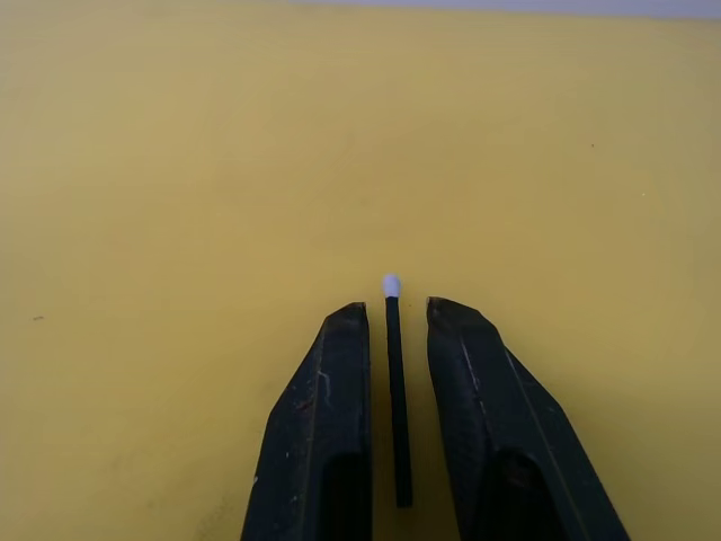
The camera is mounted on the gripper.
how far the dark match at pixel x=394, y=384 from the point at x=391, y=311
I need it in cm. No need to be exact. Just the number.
2

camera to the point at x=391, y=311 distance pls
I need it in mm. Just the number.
103

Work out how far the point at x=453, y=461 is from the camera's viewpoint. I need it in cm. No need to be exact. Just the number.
7

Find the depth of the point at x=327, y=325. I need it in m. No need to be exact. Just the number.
0.08

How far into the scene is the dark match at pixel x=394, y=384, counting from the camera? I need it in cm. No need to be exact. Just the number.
9

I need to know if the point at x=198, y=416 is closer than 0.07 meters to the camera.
no

